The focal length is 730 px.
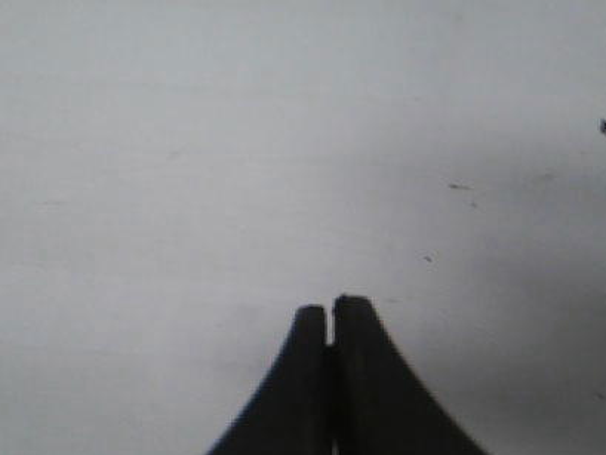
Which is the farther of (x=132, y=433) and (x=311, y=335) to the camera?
(x=132, y=433)

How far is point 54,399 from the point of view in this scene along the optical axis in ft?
0.954

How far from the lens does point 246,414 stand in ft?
0.278

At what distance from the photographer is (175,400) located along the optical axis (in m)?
0.288

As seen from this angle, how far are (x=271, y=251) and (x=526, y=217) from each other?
3.81 inches

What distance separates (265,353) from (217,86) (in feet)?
0.338

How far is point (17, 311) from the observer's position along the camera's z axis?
0.946ft

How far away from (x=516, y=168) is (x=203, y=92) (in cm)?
12.1

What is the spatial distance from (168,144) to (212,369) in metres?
0.087

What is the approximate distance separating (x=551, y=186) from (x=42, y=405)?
210 mm

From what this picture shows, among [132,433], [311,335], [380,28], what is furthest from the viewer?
[132,433]

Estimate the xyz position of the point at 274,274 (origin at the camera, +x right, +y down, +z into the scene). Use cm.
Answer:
(-1.1, 1.8, 28.1)

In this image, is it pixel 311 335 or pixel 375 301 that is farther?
pixel 375 301

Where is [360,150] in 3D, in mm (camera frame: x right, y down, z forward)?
(22, -29, 274)

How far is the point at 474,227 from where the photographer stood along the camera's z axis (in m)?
0.274

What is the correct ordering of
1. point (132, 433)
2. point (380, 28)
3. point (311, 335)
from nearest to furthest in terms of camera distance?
point (311, 335) → point (380, 28) → point (132, 433)

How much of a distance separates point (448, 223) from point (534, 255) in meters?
0.034

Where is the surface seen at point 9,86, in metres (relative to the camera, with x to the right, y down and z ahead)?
(-0.112, -0.054, 0.280)

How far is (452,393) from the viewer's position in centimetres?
28.0

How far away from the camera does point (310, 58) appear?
0.892 feet

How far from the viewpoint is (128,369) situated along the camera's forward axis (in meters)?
0.288

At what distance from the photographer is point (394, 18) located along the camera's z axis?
0.268 m
